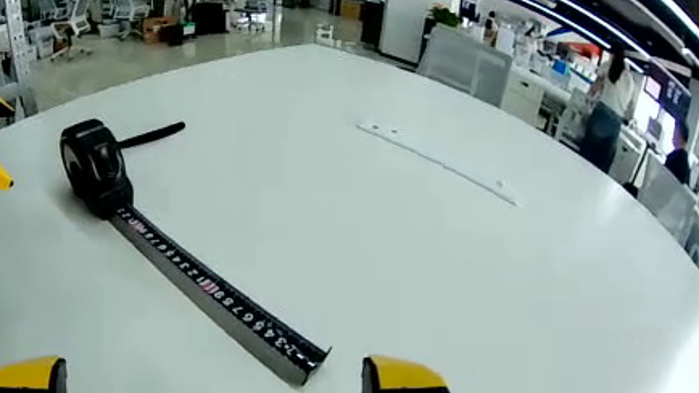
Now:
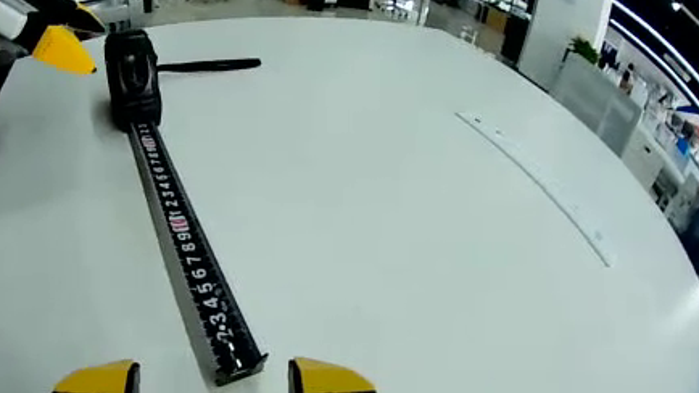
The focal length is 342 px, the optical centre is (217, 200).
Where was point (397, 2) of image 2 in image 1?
[252, 18]
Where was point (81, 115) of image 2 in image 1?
[48, 209]
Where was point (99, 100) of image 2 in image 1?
[60, 192]
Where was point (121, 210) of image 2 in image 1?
[147, 288]
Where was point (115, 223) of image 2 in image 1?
[149, 301]
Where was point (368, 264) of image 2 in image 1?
[346, 266]
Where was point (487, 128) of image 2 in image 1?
[383, 129]
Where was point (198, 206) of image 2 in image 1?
[208, 266]
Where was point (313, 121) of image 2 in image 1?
[253, 168]
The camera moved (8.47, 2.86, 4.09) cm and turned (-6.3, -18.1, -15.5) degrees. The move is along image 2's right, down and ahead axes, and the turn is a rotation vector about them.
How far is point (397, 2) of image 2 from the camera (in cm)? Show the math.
Match in image 1: (252, 18)
Lens distortion: too large to triangulate
Estimated depth ≈ 418.8 cm
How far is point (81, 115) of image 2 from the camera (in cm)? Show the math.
Match in image 1: (48, 209)
Lens distortion: too large to triangulate
Estimated depth ≈ 34.2 cm
